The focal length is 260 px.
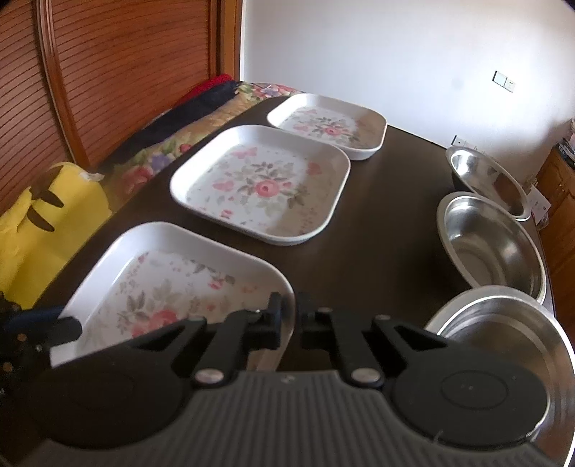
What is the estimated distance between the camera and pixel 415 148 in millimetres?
330

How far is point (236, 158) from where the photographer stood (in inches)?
10.56

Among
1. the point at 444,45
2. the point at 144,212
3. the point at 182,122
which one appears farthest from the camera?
the point at 444,45

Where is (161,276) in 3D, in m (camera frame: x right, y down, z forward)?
(-0.082, 0.026, 0.152)

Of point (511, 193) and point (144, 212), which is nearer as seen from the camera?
point (144, 212)

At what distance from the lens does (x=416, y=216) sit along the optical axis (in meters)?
0.242

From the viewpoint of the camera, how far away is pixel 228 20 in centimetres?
136.7

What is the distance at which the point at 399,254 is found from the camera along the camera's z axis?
211mm

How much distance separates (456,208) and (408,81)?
167.3cm

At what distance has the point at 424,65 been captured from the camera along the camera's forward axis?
127.0cm

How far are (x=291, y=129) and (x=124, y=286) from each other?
26.3 centimetres

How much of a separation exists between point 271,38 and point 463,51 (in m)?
1.329

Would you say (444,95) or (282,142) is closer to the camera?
(282,142)

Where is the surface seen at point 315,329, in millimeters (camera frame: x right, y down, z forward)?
(9, 33, 88)

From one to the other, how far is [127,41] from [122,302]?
0.820m

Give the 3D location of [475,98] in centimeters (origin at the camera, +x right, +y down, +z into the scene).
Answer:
(119.4, -88.5, 123.8)

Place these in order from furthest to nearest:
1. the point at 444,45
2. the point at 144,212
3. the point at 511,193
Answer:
the point at 444,45 > the point at 511,193 > the point at 144,212

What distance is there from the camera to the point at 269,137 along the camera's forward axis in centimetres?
28.1

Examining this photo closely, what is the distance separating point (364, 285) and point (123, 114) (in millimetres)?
868

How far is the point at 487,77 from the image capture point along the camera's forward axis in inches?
42.89

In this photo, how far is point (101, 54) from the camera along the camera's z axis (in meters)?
0.461

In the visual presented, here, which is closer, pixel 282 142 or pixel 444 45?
pixel 282 142

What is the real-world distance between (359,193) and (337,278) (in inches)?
4.04
